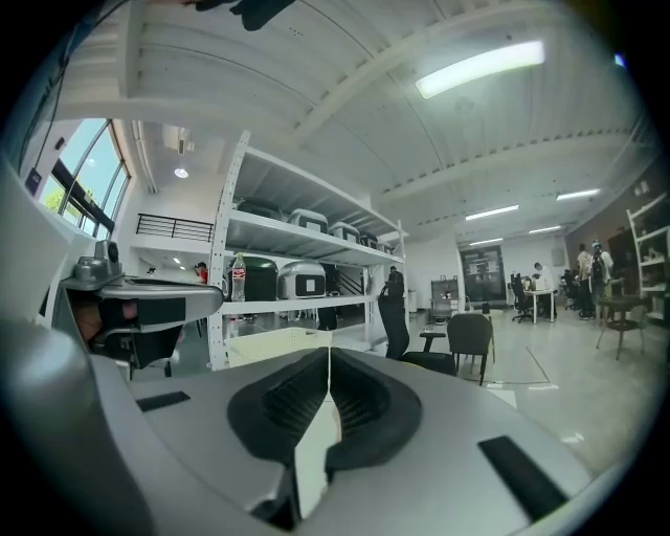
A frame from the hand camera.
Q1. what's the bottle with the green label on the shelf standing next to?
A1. The bottle's label is red, not green; it's beside a dark green case

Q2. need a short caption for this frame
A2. Gripper view of a workshop with white shelving

Q3. How much distance separates the camera from point (314, 143)?
A3. 1.67 m

Q4. Point (207, 307) and the point at (274, 340): how much farther off is the second one?
A4. 0.51 m

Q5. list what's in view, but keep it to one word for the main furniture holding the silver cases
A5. Shelves

Q6. Estimate the distance from the camera to point (238, 133).
A6. 1.21 m

